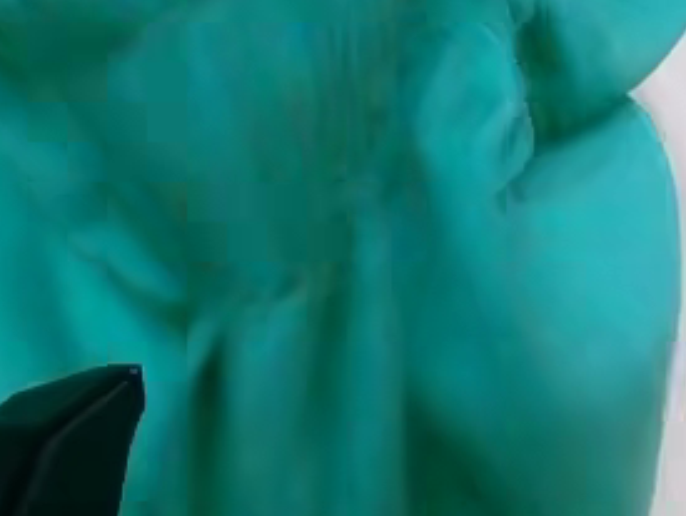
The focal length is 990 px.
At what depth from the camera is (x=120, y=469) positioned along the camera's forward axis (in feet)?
0.32

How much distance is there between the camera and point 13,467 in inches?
2.93

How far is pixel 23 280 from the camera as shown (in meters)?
0.13

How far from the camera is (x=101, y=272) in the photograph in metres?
0.12

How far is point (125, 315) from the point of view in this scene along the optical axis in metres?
0.12

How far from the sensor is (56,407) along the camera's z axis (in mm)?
85

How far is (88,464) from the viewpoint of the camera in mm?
87

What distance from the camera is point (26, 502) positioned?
7.2 centimetres
